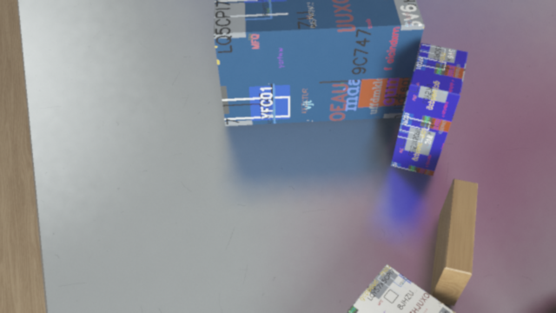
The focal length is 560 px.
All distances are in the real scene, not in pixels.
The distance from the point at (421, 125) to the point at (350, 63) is 8.1 centimeters.
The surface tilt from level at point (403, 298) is 0 deg.
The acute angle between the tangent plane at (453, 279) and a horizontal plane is 90 deg.
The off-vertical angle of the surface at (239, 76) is 0 deg.
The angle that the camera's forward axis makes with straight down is 38 deg.
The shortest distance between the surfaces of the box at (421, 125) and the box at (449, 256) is 4.0 centimeters.
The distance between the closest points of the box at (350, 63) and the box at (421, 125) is 1.0 centimeters.
